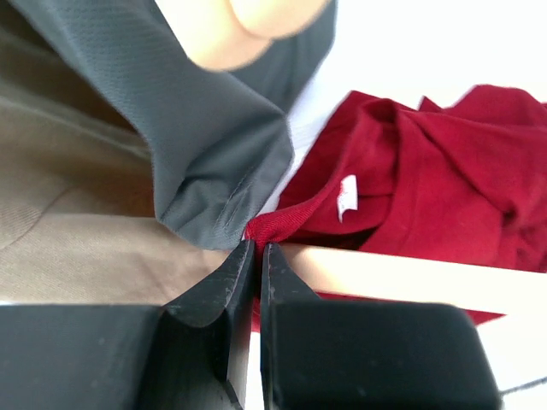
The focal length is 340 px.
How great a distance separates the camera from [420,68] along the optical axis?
372mm

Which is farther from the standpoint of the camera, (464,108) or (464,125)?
(464,108)

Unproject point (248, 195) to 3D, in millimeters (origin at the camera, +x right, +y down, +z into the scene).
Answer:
(-13, -9, 201)

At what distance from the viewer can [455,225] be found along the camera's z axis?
266 millimetres

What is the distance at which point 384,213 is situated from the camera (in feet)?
0.839

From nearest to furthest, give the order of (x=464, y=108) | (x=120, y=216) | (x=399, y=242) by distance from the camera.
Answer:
1. (x=399, y=242)
2. (x=120, y=216)
3. (x=464, y=108)

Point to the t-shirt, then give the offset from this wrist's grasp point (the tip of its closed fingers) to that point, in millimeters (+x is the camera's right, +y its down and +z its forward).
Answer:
[444, 172], offset (153, -49, 131)

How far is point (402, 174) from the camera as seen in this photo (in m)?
0.268

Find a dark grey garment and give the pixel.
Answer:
(197, 128)

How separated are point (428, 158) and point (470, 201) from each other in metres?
0.049

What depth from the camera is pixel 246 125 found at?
0.195 m

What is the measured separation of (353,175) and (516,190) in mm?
136

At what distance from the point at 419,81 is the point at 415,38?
0.053 metres

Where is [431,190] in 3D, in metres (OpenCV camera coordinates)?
(0.132, -0.017, 0.272)

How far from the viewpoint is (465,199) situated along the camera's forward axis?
0.277 meters

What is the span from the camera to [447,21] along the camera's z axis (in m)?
0.374

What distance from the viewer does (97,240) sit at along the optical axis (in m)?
0.271

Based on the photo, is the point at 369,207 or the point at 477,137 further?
the point at 477,137

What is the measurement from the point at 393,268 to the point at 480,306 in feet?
0.131

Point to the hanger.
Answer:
(385, 277)
